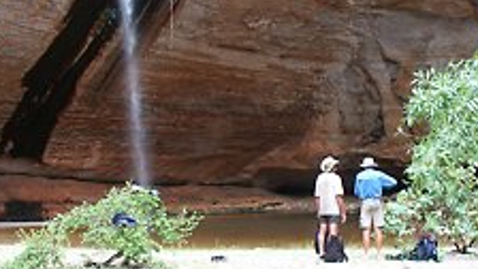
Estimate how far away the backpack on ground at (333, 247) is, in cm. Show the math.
Endpoints: (335, 235), (335, 263)
Physical span ≈ 28.7 cm
Span in the image = 263 - 235 = 28 px
Focal length ≈ 760 px
Distance from the camera = focal length * physical span / span in the image = 760 * 28.7 / 28 = 779.0 cm
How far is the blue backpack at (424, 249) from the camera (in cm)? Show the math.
Endpoints: (410, 252), (438, 252)
Physical span ≈ 28.8 cm
Span in the image = 438 - 410 = 28 px
Distance from the camera = focal length * physical span / span in the image = 760 * 28.8 / 28 = 781.7 cm
